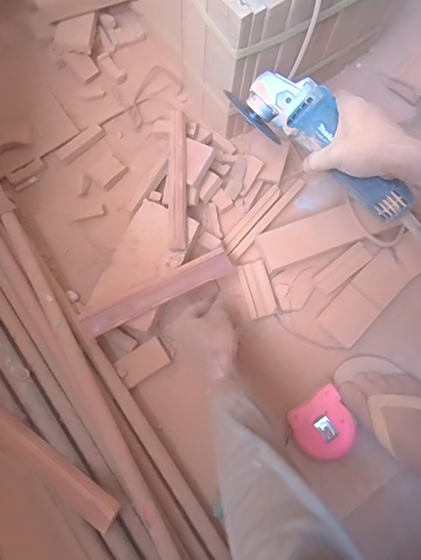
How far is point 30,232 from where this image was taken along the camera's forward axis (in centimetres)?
63.0

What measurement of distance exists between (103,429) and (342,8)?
67.9 cm

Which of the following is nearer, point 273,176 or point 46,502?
point 46,502

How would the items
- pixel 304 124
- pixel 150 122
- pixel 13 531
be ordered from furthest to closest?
pixel 150 122 > pixel 13 531 > pixel 304 124

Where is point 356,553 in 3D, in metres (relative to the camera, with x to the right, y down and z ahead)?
(0.108, 0.204, 0.279)

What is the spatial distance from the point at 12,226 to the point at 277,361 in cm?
46.0

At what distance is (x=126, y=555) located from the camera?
1.579ft

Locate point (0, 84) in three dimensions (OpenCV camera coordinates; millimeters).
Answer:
(-384, -359, 685)

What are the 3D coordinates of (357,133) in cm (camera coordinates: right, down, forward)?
(16.2, -16.2, 41.2)

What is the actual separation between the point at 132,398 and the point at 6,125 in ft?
1.714

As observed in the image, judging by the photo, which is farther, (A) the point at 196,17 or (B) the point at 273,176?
(B) the point at 273,176

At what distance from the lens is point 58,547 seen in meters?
0.488

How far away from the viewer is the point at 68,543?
1.603ft

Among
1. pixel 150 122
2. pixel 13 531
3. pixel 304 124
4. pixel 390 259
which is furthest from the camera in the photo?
pixel 150 122

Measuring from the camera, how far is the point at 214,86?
58.2 cm

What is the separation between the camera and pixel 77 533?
491 millimetres

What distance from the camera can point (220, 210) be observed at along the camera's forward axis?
2.071ft

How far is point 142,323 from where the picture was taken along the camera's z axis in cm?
54.4

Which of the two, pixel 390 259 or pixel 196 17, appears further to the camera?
pixel 390 259

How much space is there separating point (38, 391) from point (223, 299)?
0.299 metres

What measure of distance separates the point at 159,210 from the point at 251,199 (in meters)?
0.159

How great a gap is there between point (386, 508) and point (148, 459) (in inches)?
13.76

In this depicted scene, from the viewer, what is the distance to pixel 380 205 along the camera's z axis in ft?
1.522
